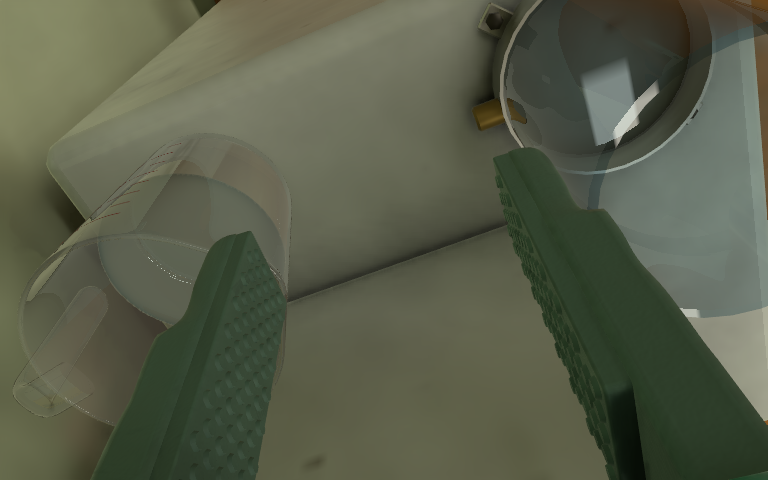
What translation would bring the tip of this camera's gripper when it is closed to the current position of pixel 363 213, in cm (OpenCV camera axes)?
(-1.4, -1.2, 26.7)

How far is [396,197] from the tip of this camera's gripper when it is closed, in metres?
0.263

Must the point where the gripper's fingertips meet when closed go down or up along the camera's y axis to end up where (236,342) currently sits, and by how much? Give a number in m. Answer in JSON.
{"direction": "down", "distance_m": 0.025}

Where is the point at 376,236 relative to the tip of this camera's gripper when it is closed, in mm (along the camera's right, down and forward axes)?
(-5, 3, 276)

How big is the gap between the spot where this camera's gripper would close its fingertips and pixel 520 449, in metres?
0.163

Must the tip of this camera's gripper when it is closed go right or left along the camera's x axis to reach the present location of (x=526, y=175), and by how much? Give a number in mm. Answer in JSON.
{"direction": "right", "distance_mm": 28}

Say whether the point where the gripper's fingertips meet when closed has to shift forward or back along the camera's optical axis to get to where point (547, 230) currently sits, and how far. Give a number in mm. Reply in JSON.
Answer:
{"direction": "back", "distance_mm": 46}

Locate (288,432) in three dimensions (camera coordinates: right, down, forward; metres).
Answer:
(-0.052, 0.104, 0.326)

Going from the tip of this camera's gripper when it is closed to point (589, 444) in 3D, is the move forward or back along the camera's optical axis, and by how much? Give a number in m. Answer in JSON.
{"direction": "forward", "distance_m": 0.106}

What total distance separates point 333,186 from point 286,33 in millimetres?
106

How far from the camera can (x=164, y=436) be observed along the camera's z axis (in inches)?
3.41

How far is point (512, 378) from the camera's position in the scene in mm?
297

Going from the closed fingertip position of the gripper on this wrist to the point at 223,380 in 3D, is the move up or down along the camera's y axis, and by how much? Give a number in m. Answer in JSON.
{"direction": "down", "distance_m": 0.030}

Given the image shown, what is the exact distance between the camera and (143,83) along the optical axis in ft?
1.524

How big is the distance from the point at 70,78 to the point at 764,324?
0.631 metres

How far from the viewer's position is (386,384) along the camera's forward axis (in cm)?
32.7

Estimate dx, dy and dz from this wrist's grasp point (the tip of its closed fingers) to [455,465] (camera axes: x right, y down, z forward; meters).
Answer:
(0.032, 0.106, 0.122)

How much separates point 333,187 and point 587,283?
1.069ft

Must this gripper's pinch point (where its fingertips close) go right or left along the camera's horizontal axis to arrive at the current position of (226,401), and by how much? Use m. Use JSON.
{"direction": "left", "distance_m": 0.026}

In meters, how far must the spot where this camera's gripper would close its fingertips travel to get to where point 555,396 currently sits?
0.173
